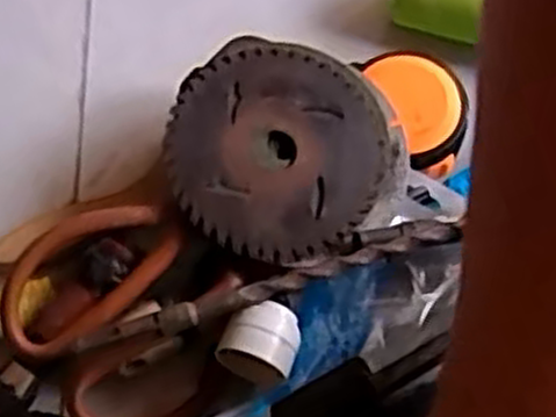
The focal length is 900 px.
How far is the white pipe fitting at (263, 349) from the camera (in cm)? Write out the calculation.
Edges: (282, 303), (243, 380)
Physical span ≈ 3.8 cm
Span in pixels = √((282 − 243)² + (380 − 303)²) = 86 px
Distance = focal length × physical span / span in pixels = 900 × 3.8 / 86 = 39.8 cm
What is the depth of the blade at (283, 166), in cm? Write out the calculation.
Edges: (162, 155), (406, 156)
Physical span ≈ 11.5 cm
Span in pixels = √((406 − 162)² + (156 − 155)²) = 244 px
Distance = focal length × physical span / span in pixels = 900 × 11.5 / 244 = 42.4 cm
